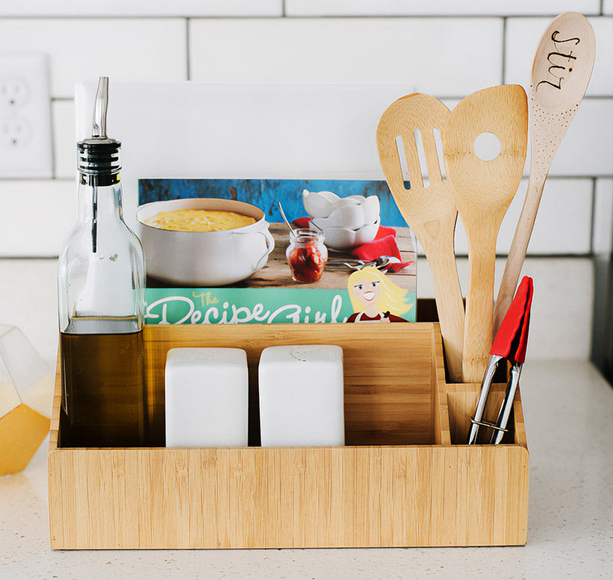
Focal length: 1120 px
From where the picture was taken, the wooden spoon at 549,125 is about 83.2 cm away.
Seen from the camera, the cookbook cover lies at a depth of 92.1 cm.
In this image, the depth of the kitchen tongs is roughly 81.6 cm.
